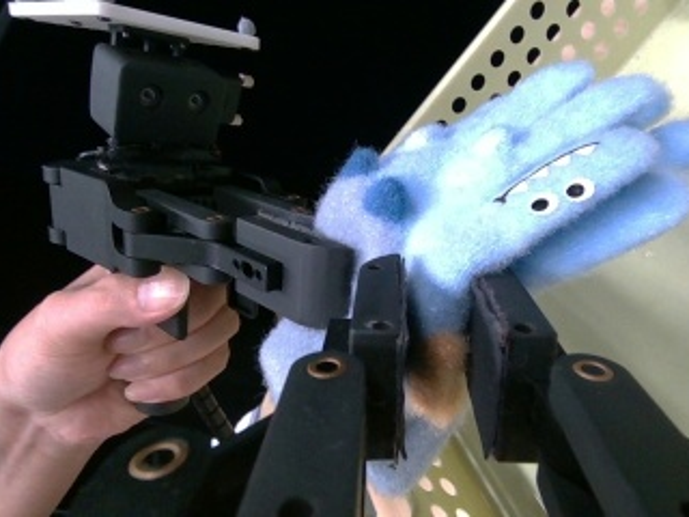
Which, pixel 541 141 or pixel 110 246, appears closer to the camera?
pixel 541 141

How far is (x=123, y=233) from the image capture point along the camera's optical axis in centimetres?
16.1

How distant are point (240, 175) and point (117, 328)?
81 mm

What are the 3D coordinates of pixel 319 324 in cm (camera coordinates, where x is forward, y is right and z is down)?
(12.9, -0.6, 1.8)

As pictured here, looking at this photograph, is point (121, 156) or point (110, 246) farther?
point (121, 156)

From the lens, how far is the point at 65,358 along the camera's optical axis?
7.25 inches

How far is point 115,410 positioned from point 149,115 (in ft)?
0.421

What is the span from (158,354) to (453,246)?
149 mm

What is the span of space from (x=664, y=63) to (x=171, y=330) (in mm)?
272

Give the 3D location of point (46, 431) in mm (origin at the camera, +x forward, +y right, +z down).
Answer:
(218, -131, 77)

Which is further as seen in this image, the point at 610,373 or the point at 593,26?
the point at 593,26

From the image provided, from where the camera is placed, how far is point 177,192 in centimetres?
18.9

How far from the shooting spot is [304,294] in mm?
127

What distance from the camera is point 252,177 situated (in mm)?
216

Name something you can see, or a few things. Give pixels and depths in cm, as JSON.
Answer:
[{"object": "glove", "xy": [530, 194], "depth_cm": 8.4}]

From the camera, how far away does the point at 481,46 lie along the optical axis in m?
0.226

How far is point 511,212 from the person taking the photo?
0.086 metres

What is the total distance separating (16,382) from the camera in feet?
0.634
